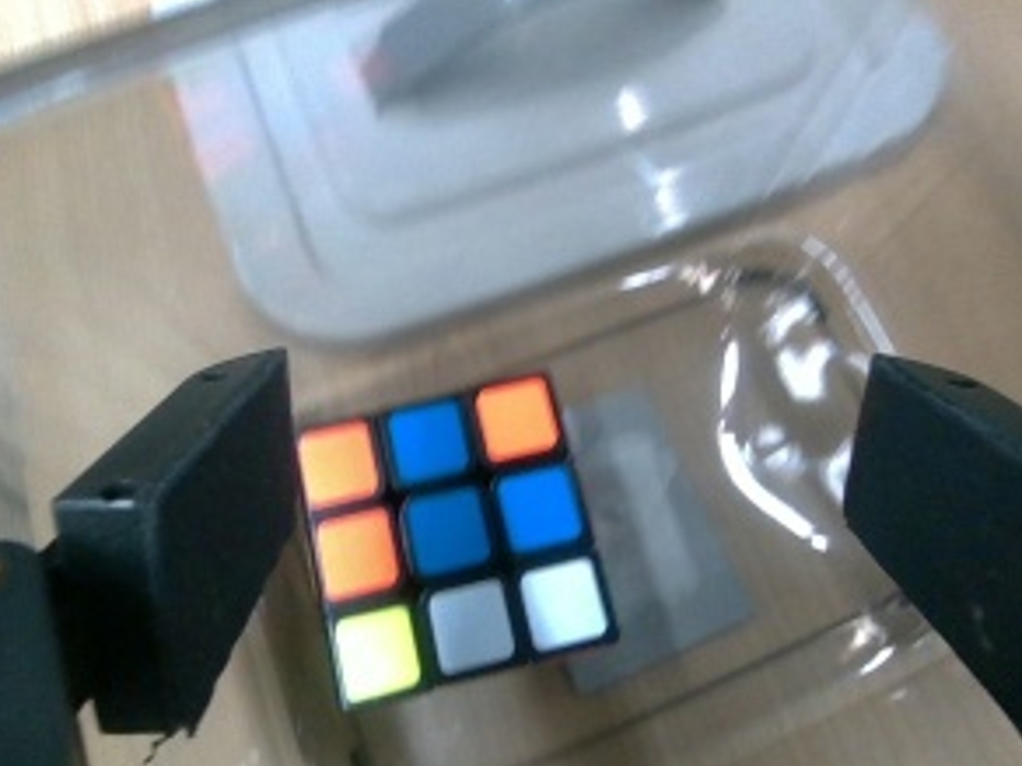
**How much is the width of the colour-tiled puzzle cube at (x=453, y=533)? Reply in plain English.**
5.8 centimetres or so.

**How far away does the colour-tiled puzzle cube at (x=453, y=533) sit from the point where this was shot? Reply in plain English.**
It's about 16.2 centimetres away.

